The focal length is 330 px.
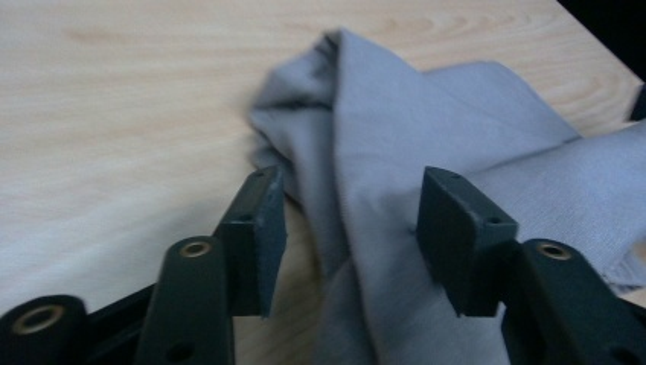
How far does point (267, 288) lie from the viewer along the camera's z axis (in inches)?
3.10

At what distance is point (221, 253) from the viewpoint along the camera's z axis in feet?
0.222

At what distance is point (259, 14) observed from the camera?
21.2cm

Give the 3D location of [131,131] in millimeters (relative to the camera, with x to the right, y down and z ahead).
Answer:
(-83, -22, 144)

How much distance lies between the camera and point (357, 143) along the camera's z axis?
12.3 cm

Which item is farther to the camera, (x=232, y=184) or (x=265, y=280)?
(x=232, y=184)

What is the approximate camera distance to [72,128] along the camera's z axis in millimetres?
136

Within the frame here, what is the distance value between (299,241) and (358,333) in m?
0.054

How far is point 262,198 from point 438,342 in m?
0.058

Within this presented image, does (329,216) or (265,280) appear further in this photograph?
(329,216)

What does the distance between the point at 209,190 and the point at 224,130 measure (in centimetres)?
3.4

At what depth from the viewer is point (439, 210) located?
8.6cm

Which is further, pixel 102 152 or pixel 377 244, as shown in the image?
pixel 102 152

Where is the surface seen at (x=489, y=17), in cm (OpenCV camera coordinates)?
(16.9, -16.6, 32.9)

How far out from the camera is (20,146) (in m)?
0.125

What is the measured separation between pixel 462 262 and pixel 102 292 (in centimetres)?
11.4

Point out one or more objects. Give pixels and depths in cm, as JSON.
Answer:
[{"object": "cloth", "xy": [366, 175], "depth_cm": 11.5}]

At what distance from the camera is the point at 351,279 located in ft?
0.334
